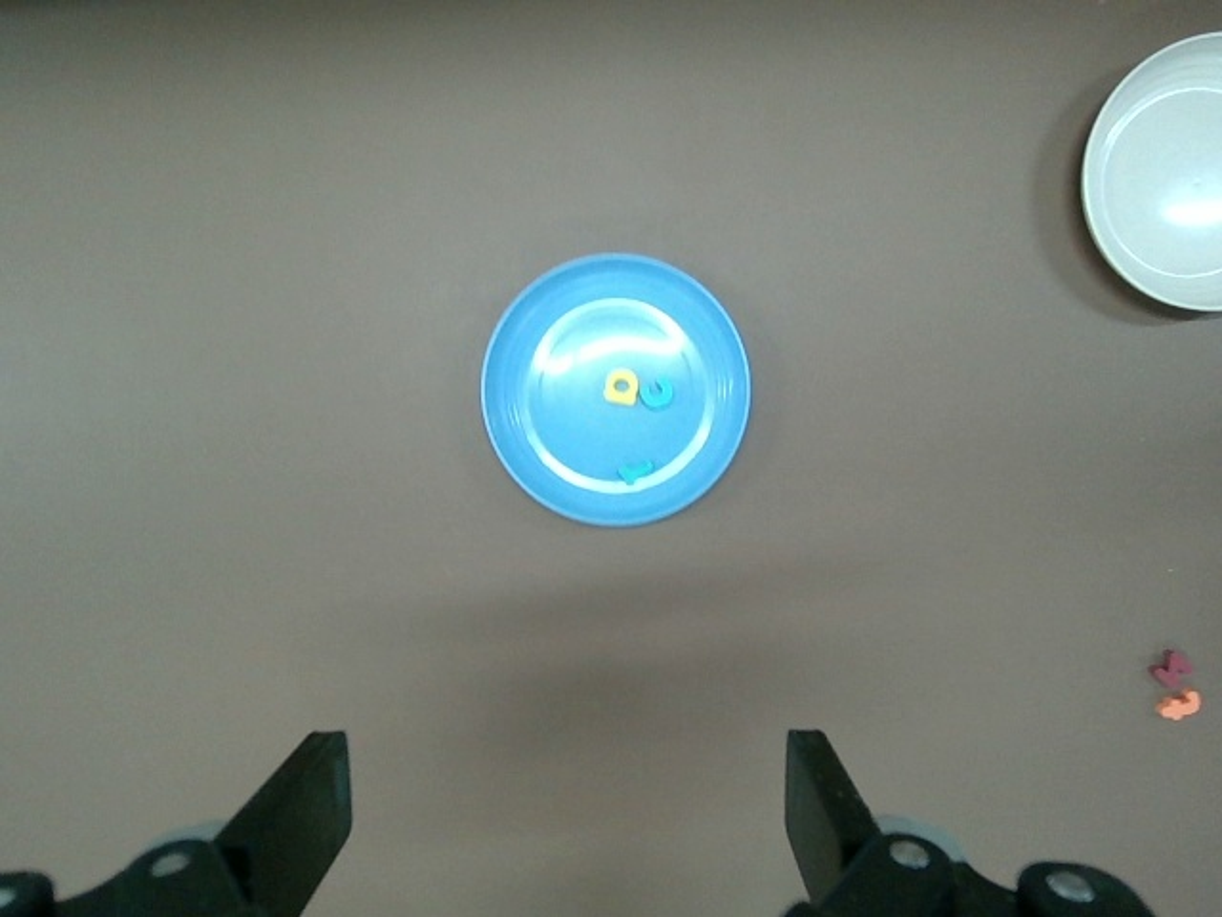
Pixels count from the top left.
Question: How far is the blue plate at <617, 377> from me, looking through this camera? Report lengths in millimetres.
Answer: The depth is 557 mm.

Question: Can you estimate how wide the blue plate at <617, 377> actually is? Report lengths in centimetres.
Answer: The blue plate at <617, 377>: about 19.7 cm.

